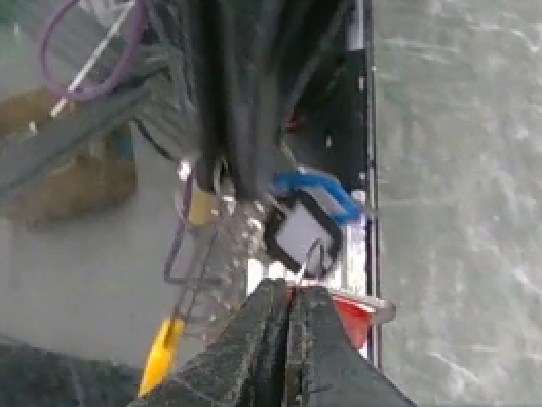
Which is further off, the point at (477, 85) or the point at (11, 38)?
The point at (11, 38)
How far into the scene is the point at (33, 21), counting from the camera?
0.779 m
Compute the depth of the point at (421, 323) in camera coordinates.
0.522 m
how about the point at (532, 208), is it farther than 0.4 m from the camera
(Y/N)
Y
